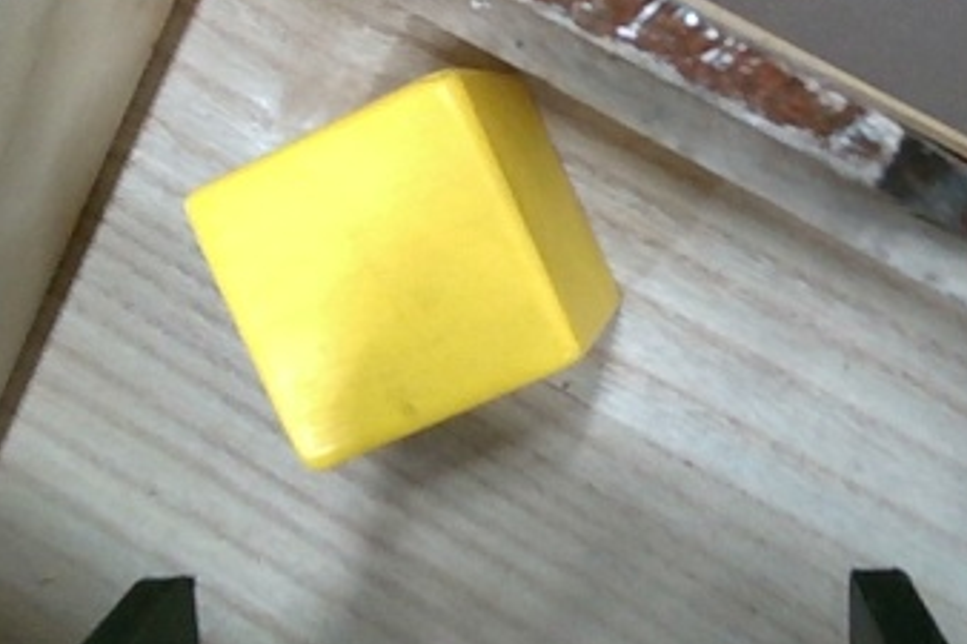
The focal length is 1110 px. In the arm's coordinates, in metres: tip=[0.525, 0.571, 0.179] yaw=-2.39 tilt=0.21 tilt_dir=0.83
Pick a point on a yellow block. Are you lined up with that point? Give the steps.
Yellow block: at (404, 259)
Where the gripper would land: (598, 459)
Offset right in the picture ≈ -0.019 m
Offset up in the picture ≈ 0.050 m
Picture right, in the arm's axes = (cos(yaw), sin(yaw)) = (cos(-2.39), sin(-2.39)) = (-0.731, -0.683)
Picture up, in the arm's axes = (-sin(yaw), cos(yaw)) = (0.683, -0.731)
Move = offset right × picture right + offset up × picture up = -0.019 × (-0.731, -0.683) + 0.050 × (0.683, -0.731) = (0.048, -0.024) m
New position = tip + move = (0.525, 0.571) + (0.048, -0.024) = (0.573, 0.547) m
Distance to move = √(0.048² + (-0.024)²) = 0.054 m
Lined up (within 0.02 m)? 0.054 ≥ 0.02, so no
